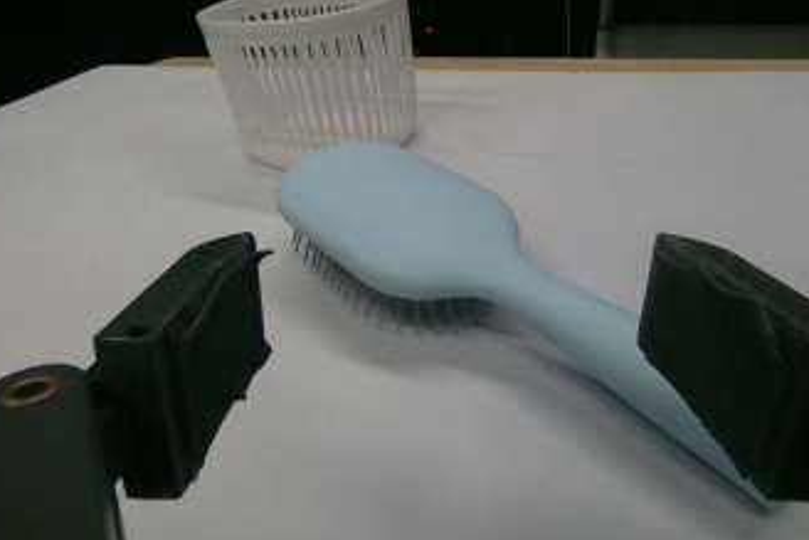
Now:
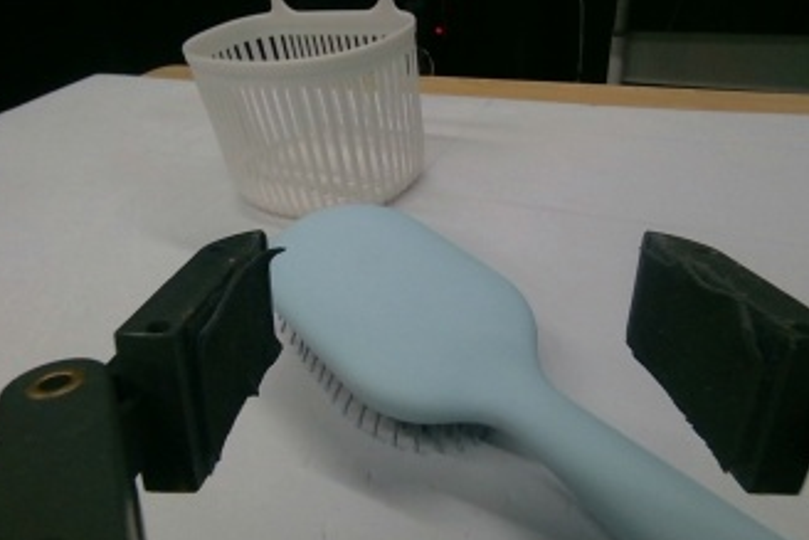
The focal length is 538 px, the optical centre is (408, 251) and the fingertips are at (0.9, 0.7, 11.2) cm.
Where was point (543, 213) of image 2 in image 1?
[528, 157]
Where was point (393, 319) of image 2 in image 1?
[394, 220]
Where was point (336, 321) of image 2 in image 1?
[345, 224]
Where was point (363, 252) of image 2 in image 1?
[367, 176]
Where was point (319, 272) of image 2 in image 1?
[326, 191]
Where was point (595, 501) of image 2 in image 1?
[580, 353]
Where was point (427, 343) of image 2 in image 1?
[425, 236]
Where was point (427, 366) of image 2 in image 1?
[425, 252]
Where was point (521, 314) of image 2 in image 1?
[503, 213]
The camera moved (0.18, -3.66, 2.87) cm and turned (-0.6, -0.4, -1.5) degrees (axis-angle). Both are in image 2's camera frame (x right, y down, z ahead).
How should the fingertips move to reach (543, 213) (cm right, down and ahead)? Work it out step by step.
Same point in image 1: (528, 157)
Lens distortion: small
With the camera's turn undone = (528, 157) rotated by (0.6, 0.4, 1.5) degrees = (535, 154)
Disparity in y = 154 - 213 = -59 px
Pixels from centre = 154 - 251 = -97 px
Depth = (focal length * move down - pixels from centre * move ahead) / disparity = (538 * (-3.66) - (-97) * 2.87) / (-59) = (-1969.08 - (-278.39)) / (-59) = -1690.69 / (-59) = 28.7 cm
Right of the camera = (x - centre x) * depth / focal length = (543 - 408) * 28.7 / 538 = 7.2 cm
Down from the camera = (y - centre y) * depth / focal length = (213 - 251) * 28.7 / 538 = -2.0 cm
Offset = (right, down, depth) - fingertips = (7.2, -2.0, 28.7) - (0.9, 0.7, 11.2) = (6.3, -2.7, 17.5) cm
Between the fingers? no
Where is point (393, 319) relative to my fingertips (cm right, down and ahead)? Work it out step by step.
Same point in image 1: (394, 220)
Lens distortion: small
With the camera's turn undone = (394, 220) rotated by (0.6, 0.4, 1.5) degrees = (399, 214)
Disparity in y = 214 - 319 = -105 px
Pixels from centre = 214 - 251 = -37 px
Depth = (focal length * move down - pixels from centre * move ahead) / disparity = (538 * (-3.66) - (-37) * 2.87) / (-105) = (-1969.08 - (-106.19)) / (-105) = -1862.89 / (-105) = 17.7 cm
Right of the camera = (x - centre x) * depth / focal length = (393 - 408) * 17.7 / 538 = -0.5 cm
Down from the camera = (y - centre y) * depth / focal length = (319 - 251) * 17.7 / 538 = 2.2 cm
Offset = (right, down, depth) - fingertips = (-0.5, 2.2, 17.7) - (0.9, 0.7, 11.2) = (-1.4, 1.5, 6.5) cm
Between the fingers? no
